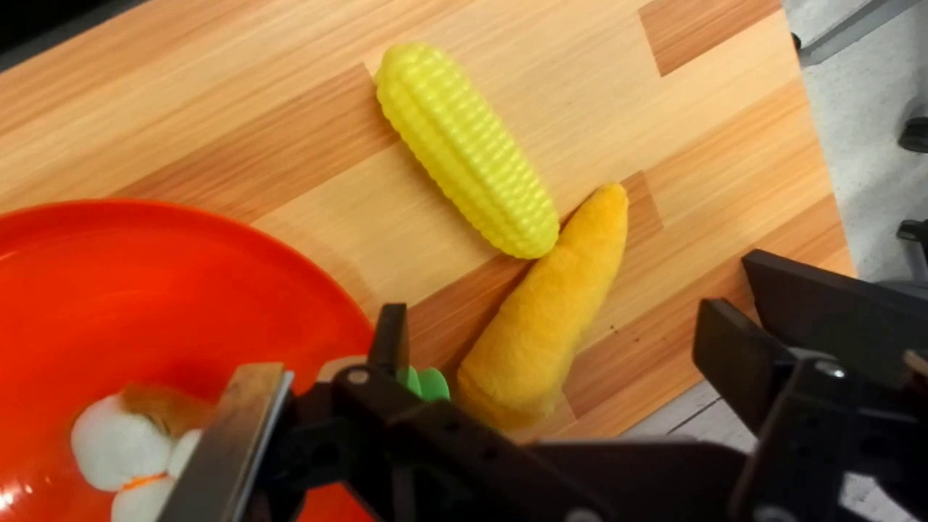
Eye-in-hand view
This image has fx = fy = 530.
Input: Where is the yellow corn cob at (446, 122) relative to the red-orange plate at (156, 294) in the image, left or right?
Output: Right.
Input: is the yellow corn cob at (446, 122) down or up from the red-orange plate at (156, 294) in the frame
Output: Up.
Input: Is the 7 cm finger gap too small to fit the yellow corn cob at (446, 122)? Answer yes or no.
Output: No.
